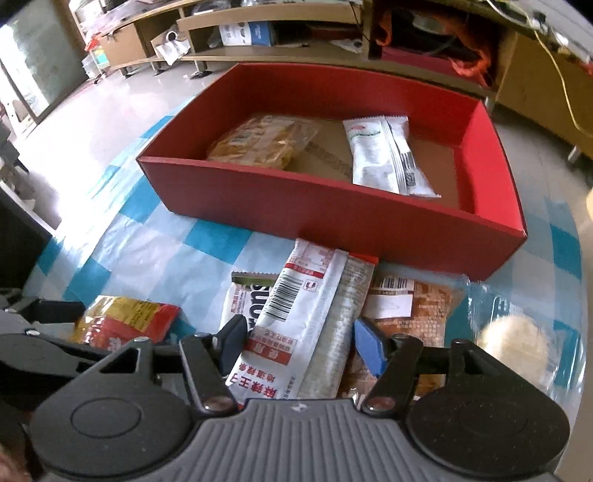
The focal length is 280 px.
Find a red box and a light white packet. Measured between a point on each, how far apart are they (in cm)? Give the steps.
Red box: pixel (470, 235), depth ≈ 13.8 cm
Light white packet: pixel (270, 367), depth ≈ 14.3 cm
Offset across the image ≈ 13.7 cm
Depth offset = 14.3 - 13.8 = 0.5 cm
Total distance = √(offset across the image² + depth offset²) = √(13.7² + 0.5²) = 13.7 cm
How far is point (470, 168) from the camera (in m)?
0.226
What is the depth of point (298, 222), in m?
0.184
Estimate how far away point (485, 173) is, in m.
0.188
